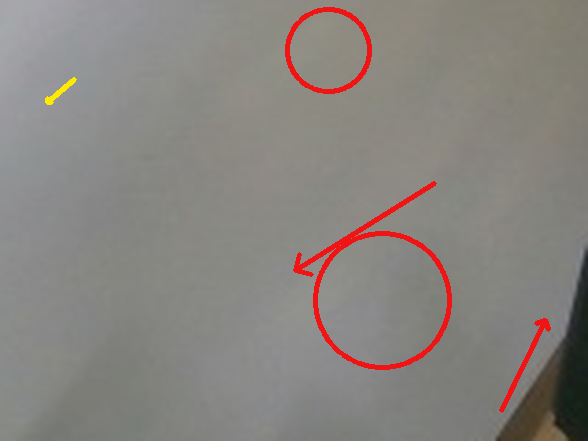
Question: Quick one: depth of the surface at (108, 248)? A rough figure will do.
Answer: 144 millimeters

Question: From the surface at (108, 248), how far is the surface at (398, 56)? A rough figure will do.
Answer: 73 millimeters

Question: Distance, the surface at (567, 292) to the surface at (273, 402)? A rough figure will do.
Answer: 55 millimeters

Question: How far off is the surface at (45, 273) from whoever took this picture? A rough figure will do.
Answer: 141 millimeters

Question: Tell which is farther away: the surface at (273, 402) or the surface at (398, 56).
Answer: The surface at (398, 56)

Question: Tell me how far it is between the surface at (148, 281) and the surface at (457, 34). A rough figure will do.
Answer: 85 millimeters

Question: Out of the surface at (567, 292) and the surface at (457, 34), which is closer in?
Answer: The surface at (567, 292)

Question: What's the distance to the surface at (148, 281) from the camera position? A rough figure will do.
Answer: 141 millimeters

